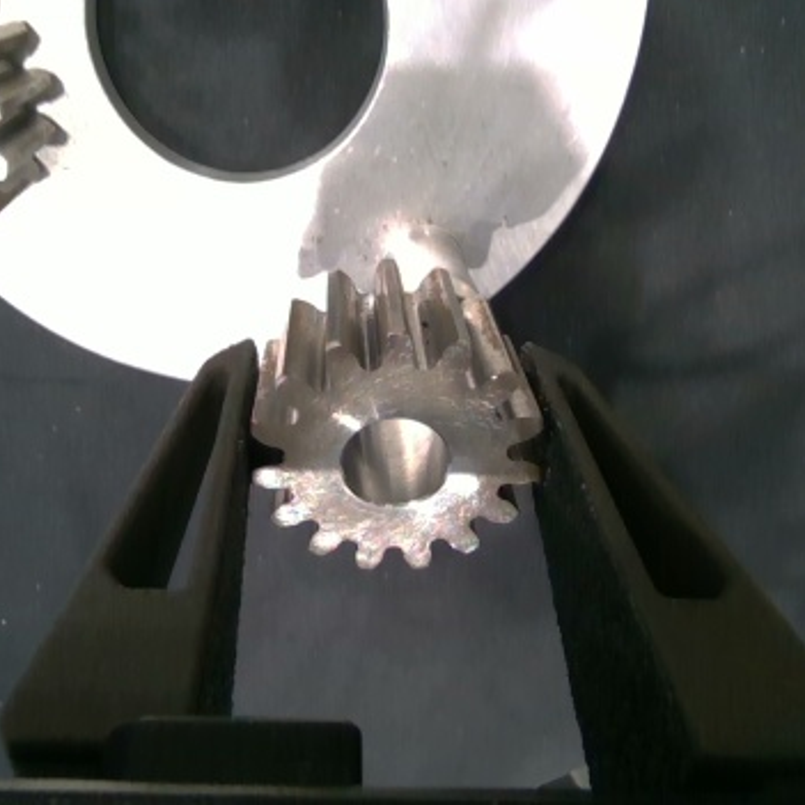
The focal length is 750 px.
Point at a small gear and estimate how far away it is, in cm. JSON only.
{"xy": [388, 439], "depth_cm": 11.3}
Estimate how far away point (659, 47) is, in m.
0.135
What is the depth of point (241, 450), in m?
0.101
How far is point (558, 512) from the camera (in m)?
0.099
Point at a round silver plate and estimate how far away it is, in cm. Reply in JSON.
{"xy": [507, 118], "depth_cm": 13.7}
